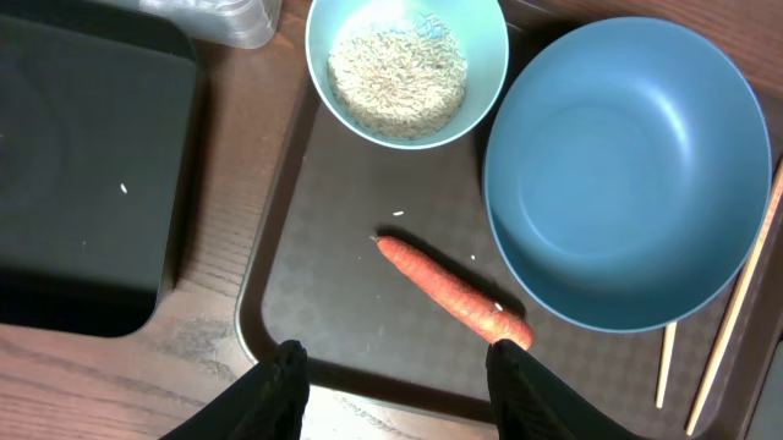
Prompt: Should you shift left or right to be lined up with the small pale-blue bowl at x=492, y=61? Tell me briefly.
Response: Right.

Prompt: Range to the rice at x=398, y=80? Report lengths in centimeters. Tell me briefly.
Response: It's roughly 25.9 cm from the lens.

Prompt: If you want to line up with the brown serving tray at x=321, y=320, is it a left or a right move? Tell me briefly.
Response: For the brown serving tray at x=321, y=320, it's left.

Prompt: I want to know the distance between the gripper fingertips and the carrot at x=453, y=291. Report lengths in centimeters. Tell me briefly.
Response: About 17.9 cm from the carrot at x=453, y=291.

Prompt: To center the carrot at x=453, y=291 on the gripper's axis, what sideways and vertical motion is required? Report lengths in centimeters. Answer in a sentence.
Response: Move the gripper 4.0 cm to the right and 8.9 cm down.

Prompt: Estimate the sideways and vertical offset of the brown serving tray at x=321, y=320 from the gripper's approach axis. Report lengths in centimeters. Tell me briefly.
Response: Shift 5.2 cm to the left and 11.5 cm down.

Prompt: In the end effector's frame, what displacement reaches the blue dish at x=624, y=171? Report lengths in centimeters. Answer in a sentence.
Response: It's 17.4 cm to the right, 2.6 cm down and 21.5 cm forward.

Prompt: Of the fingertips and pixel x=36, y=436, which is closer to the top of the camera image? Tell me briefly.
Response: The fingertips are nearer the top of the camera image than pixel x=36, y=436.

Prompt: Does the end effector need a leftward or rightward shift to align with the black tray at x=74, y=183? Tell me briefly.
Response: I'm going with left.

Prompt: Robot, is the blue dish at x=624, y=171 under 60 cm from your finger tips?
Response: Yes

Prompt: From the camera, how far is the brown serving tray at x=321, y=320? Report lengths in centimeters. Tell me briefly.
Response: It's roughly 28.1 cm from the lens.

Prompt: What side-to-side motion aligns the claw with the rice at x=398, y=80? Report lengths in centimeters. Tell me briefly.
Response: For the rice at x=398, y=80: 0.2 cm to the right.

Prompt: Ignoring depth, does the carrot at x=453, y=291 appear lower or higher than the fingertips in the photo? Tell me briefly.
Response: The carrot at x=453, y=291 is higher in the photo.

